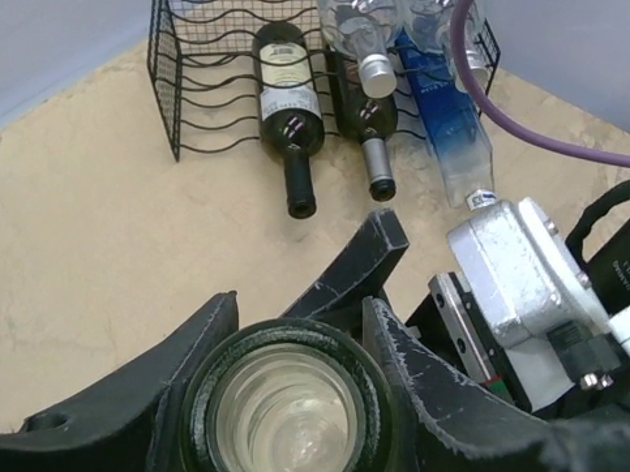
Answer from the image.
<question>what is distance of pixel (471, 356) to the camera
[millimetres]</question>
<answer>216 millimetres</answer>
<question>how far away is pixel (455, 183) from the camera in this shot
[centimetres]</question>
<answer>59.4 centimetres</answer>
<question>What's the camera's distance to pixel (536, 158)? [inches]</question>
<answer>27.6 inches</answer>
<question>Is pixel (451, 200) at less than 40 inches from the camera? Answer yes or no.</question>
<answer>Yes</answer>
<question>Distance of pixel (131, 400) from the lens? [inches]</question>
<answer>3.2 inches</answer>
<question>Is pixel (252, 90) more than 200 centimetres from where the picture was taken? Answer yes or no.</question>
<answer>No</answer>
